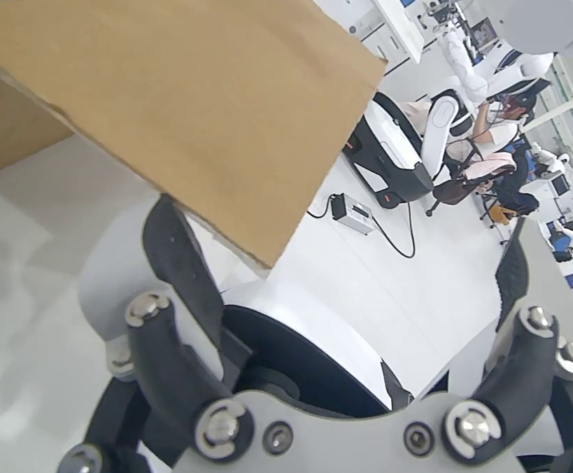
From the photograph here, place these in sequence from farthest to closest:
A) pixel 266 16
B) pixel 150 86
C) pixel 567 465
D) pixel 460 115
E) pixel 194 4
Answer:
pixel 460 115 > pixel 266 16 > pixel 194 4 > pixel 150 86 > pixel 567 465

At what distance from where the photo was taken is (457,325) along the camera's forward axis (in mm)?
2304

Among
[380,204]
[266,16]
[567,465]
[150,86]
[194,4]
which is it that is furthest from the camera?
[380,204]

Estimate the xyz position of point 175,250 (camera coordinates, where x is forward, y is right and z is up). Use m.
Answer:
(0.101, -0.031, -0.004)

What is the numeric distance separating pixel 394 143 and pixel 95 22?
185.6 centimetres

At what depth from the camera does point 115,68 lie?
0.443 ft

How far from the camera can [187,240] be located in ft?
0.358

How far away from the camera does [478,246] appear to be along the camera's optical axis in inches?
135.62

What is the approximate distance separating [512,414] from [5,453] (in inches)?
9.80

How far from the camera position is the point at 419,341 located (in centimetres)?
187.0

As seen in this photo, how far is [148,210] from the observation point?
0.327 feet

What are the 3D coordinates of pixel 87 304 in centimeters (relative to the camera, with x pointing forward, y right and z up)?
(8.8, -4.6, -1.6)

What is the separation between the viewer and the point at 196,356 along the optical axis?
0.272ft

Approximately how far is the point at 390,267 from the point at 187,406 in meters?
1.978

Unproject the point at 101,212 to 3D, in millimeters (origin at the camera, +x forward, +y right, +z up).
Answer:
(280, -141, 19)

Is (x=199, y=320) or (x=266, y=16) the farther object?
(x=266, y=16)

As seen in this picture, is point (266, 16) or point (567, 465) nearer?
point (567, 465)

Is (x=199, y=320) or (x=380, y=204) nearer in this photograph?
(x=199, y=320)

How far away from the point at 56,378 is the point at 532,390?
0.253 meters

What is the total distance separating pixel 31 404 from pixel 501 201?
16.219 ft

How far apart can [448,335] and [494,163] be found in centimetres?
135.8

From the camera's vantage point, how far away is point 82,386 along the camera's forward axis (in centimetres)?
23.3

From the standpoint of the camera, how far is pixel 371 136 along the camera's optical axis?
179.2 cm
